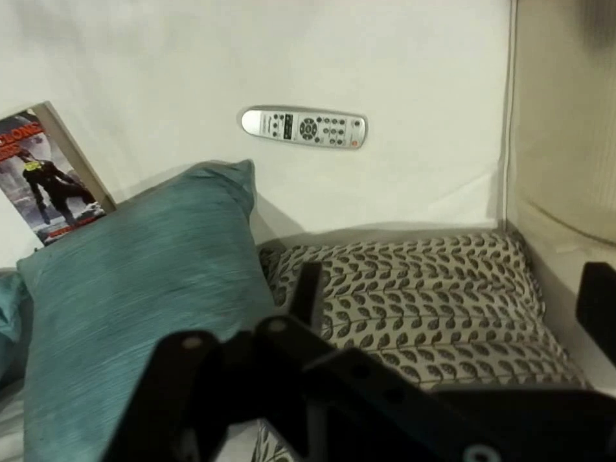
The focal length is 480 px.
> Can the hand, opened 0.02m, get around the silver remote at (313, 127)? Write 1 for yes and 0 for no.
0
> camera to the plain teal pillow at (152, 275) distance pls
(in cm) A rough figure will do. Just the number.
57
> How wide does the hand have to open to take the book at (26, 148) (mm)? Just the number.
113
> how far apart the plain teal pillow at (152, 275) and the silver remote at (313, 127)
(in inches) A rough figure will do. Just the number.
11
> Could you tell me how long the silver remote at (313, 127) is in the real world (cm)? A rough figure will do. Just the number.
17
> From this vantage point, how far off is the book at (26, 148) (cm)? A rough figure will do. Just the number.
60
